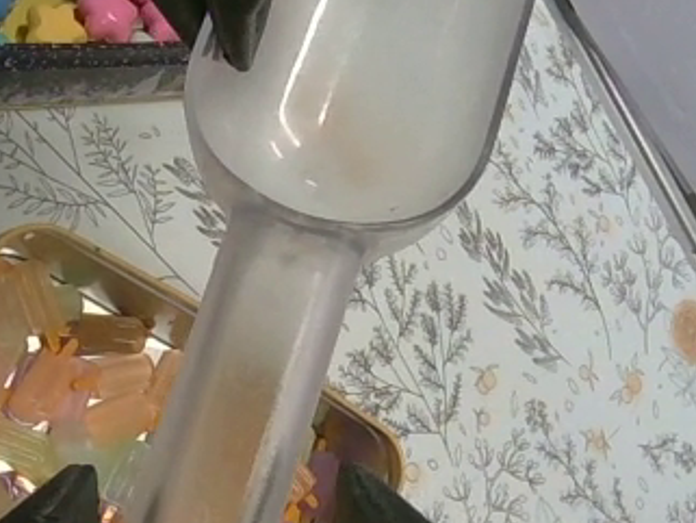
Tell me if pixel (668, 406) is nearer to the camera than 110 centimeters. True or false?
True.
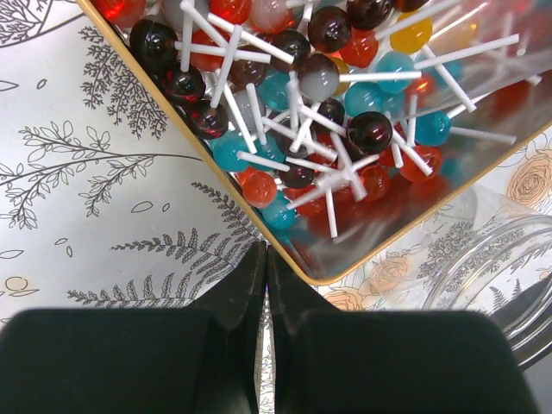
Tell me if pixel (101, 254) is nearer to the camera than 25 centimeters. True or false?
True.
